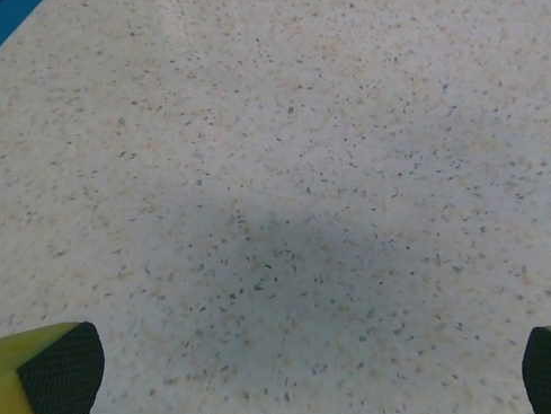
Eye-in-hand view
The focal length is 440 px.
depth to the spot at pixel x=405, y=328:
0.194 m
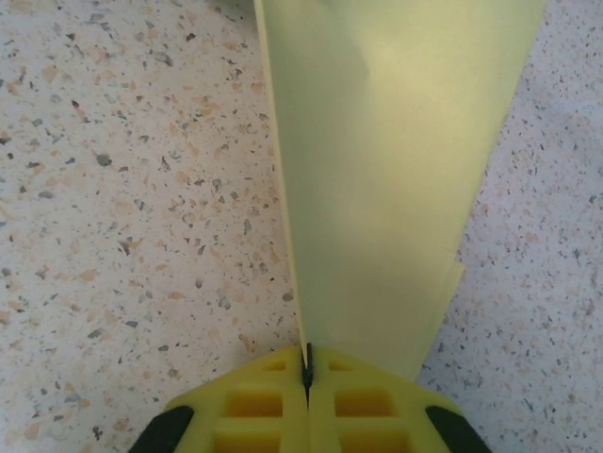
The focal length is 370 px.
depth to the spot at pixel x=451, y=79:
0.148 m
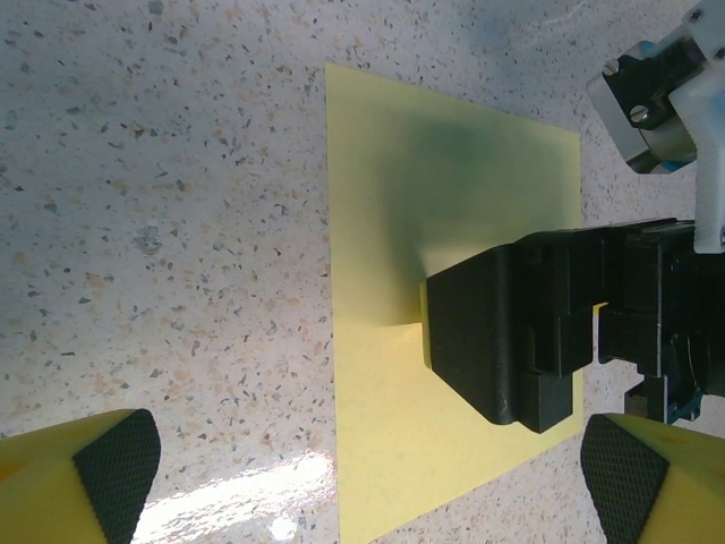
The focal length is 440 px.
depth to the spot at pixel x=267, y=197:
0.157 m
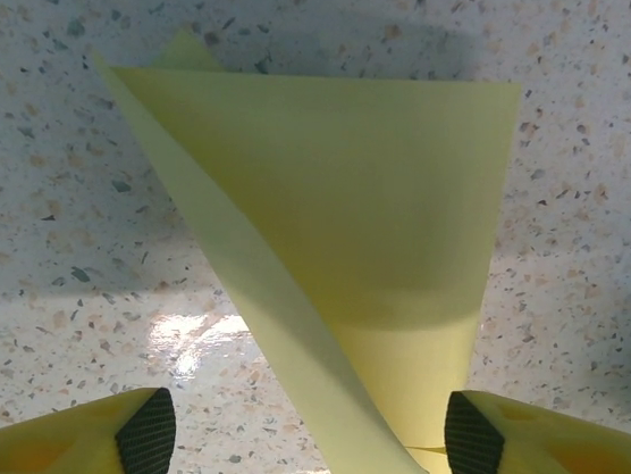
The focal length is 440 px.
depth to the spot at pixel x=569, y=294:
0.131 m
